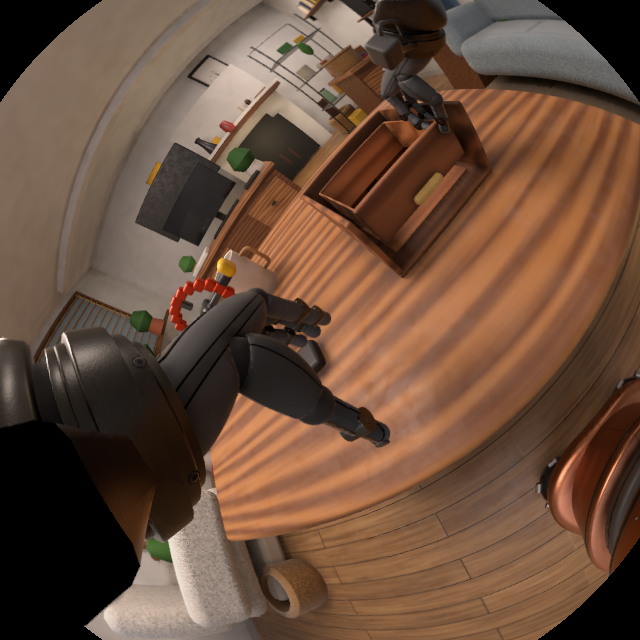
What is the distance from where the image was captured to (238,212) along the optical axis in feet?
7.068

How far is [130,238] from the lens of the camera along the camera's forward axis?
3105 millimetres

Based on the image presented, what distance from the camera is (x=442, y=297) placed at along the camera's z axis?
23.9 centimetres

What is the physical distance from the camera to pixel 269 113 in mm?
2571

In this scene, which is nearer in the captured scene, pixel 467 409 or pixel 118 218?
pixel 467 409

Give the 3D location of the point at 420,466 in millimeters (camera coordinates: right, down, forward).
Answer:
(102, 149, 190)

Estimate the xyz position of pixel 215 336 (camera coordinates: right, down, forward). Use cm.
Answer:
(-3.5, 0.6, 7.3)

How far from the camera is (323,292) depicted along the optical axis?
1.333ft

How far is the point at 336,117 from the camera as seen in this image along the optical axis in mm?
2398

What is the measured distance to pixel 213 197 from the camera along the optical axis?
2.113 meters

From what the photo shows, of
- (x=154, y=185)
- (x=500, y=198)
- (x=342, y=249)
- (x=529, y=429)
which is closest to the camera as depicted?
(x=500, y=198)

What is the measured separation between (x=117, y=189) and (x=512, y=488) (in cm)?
546.7

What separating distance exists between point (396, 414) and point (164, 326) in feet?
12.654

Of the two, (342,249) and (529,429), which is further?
(529,429)

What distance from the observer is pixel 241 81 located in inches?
80.65

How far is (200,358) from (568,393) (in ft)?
3.514

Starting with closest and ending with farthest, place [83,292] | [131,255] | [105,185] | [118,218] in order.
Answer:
[105,185]
[83,292]
[118,218]
[131,255]

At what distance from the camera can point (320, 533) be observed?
39.21 inches

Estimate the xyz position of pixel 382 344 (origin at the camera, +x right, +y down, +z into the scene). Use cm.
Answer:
(7.8, 3.0, 28.2)

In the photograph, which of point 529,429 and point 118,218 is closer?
point 529,429

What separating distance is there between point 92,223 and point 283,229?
4252 millimetres

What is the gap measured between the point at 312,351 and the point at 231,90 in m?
4.147

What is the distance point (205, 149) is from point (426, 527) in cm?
440.6
